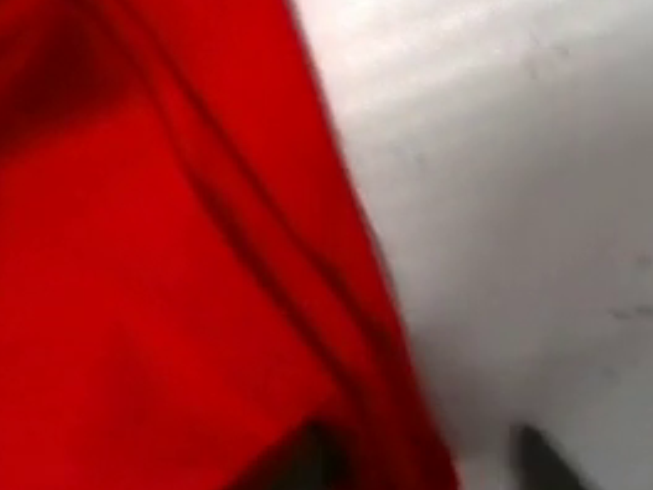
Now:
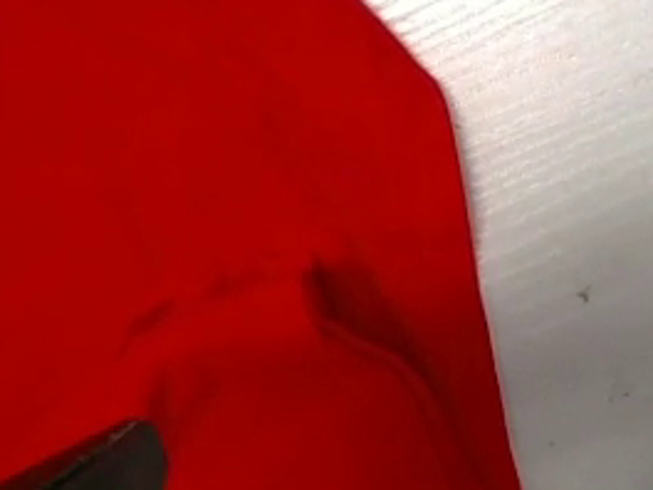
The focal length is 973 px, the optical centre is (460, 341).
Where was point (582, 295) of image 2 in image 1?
out of view
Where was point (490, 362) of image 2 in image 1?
out of view
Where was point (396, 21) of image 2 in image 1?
out of view
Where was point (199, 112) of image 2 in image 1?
out of view
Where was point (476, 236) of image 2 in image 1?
out of view
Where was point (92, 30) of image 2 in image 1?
out of view
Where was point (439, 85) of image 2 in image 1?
out of view
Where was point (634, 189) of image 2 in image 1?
out of view
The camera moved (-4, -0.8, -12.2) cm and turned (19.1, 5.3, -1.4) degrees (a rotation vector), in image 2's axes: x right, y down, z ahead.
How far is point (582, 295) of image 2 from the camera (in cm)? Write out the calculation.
In image 1: out of view, so can't triangulate
Depth by eye ≈ 23.4 cm
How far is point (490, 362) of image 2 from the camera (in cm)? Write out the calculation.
In image 1: out of view, so can't triangulate
Depth by eye ≈ 23.9 cm
